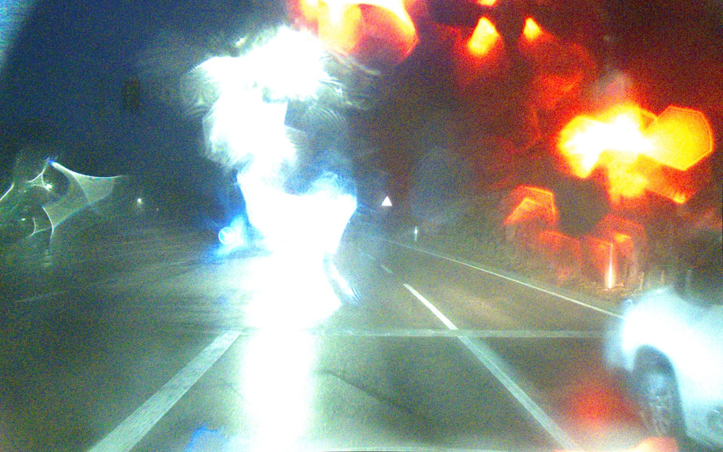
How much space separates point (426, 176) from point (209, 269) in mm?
32462

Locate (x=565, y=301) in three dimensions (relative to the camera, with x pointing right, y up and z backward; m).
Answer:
(3.91, -1.50, -12.01)

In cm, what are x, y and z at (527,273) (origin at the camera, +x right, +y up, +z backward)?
(435, -132, -1652)

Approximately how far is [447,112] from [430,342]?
139 ft

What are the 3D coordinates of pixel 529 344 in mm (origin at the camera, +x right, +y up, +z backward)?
(2073, -1493, -7794)

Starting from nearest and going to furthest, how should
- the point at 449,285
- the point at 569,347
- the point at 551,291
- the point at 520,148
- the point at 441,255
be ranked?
1. the point at 569,347
2. the point at 551,291
3. the point at 449,285
4. the point at 441,255
5. the point at 520,148

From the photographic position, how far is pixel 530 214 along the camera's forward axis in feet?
64.8

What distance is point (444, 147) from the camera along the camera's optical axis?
4261 centimetres

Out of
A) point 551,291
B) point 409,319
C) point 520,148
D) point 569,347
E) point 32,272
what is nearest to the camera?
point 569,347

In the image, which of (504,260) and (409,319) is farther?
(504,260)

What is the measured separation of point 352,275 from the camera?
55.1 ft

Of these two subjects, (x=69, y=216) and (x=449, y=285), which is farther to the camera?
(x=69, y=216)

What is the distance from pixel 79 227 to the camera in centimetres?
3659

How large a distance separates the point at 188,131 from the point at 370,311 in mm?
15297

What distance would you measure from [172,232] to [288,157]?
9.84 metres

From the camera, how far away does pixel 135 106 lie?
23702 millimetres

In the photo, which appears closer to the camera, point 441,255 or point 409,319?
point 409,319

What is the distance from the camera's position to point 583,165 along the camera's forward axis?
24934mm

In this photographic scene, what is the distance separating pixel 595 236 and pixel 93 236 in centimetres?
3560

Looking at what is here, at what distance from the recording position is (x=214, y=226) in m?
23.6

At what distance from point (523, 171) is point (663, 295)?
2823 centimetres

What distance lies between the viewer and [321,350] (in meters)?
7.32

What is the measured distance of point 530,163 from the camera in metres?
30.9
